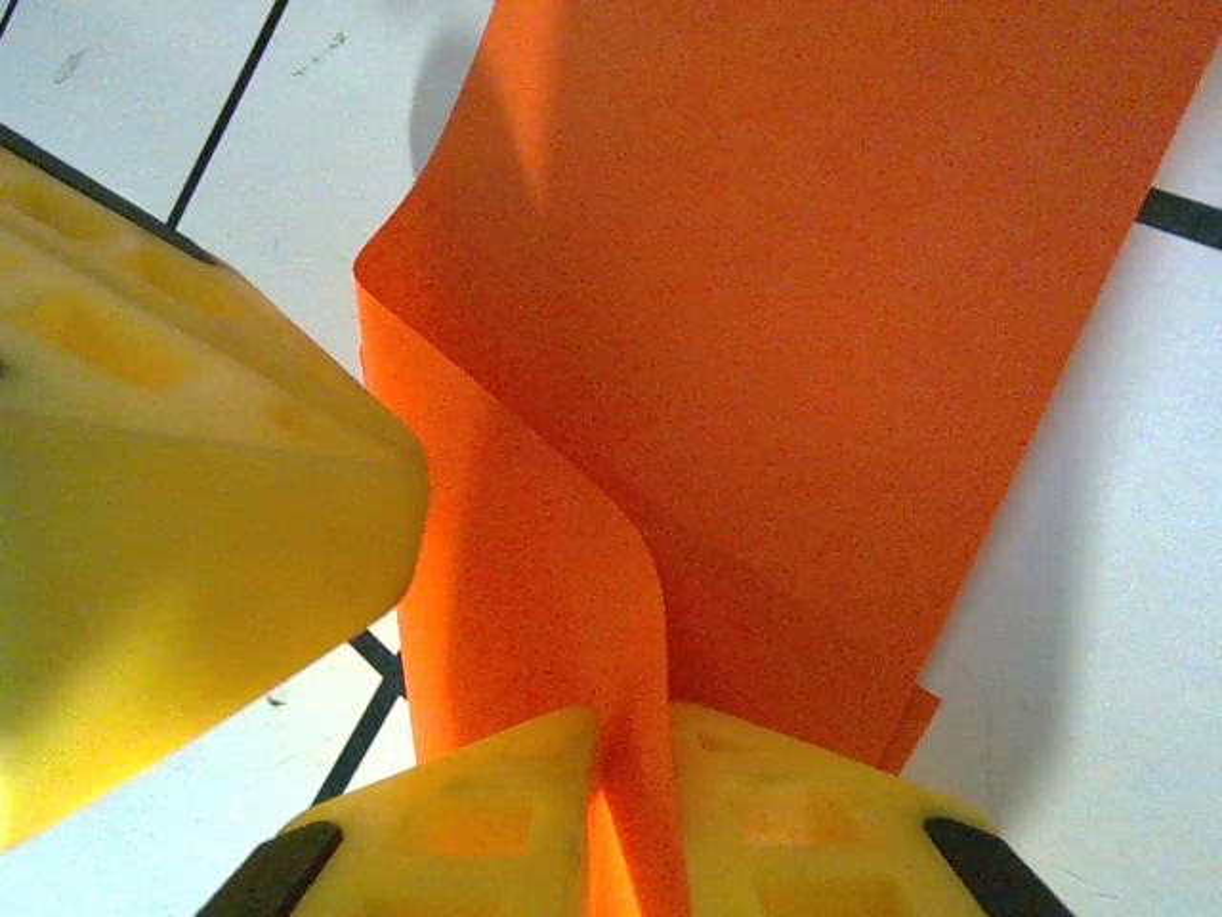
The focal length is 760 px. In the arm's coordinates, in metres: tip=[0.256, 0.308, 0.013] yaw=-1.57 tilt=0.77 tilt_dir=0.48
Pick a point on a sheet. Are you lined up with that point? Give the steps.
Sheet: pixel (802, 325)
Going straight down, the gripper lands at: (627, 745)
Gap right in the image ~ 0.025 m
Gap up in the image ~ 0.050 m
Image right, in the arm's axes = (cos(yaw), sin(yaw)) = (cos(-1.57), sin(-1.57)) = (0.001, -1.000)
Image up, in the arm's axes = (-sin(yaw), cos(yaw)) = (1.000, 0.001)
Move = gap right * image right + gap up * image up = 0.025 * (0.001, -1.000) + 0.050 * (1.000, 0.001) = (0.050, -0.025) m
New position = tip + move = (0.256, 0.308) + (0.050, -0.025) = (0.306, 0.283) m
Distance to move = sqrt(0.050**2 + (-0.025)**2) = 0.056 m
Lined up (within 0.02 m)? 0.056 >= 0.02, so no
